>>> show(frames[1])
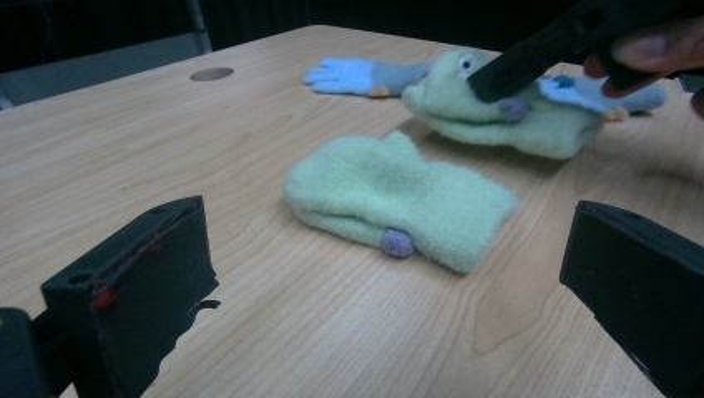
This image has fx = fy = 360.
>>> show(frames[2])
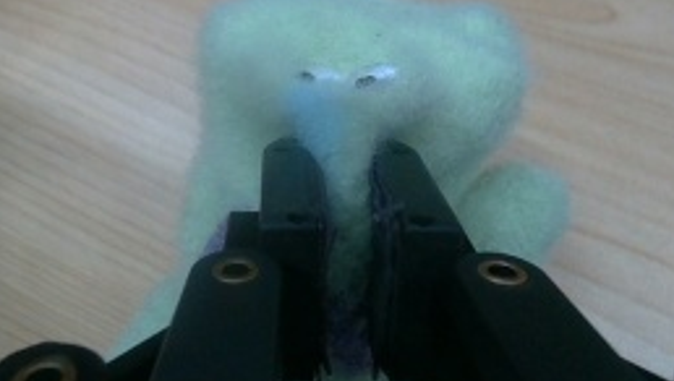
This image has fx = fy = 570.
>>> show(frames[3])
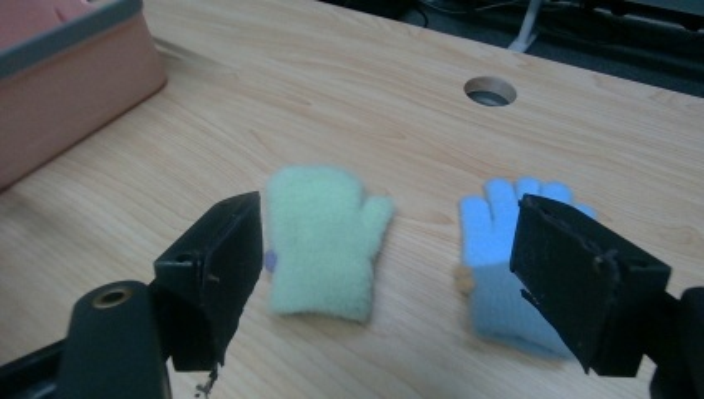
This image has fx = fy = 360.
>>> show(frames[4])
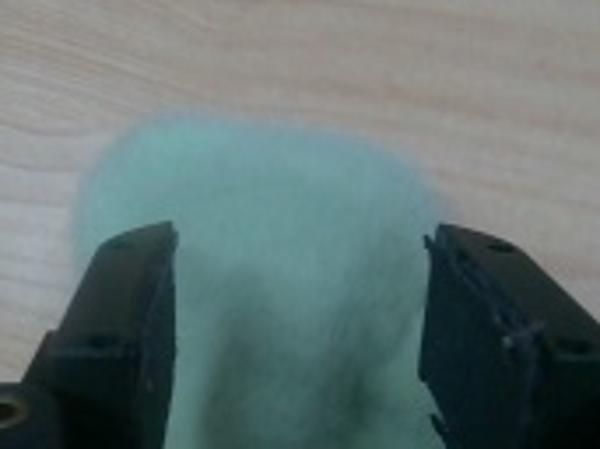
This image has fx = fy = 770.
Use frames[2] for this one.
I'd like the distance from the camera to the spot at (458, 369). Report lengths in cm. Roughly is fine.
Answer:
The spot at (458, 369) sits about 7cm away.
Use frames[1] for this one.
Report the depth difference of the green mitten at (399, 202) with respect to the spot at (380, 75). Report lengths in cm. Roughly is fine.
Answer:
My estimate is -17cm.
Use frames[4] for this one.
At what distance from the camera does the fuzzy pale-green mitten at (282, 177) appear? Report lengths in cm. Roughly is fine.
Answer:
12cm or so.
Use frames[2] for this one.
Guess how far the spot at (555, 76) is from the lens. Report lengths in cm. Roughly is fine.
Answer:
21cm.
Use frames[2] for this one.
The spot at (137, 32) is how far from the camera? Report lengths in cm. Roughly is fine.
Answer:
Its depth is about 21cm.
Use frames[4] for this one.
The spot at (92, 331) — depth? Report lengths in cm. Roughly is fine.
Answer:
Approximately 7cm.
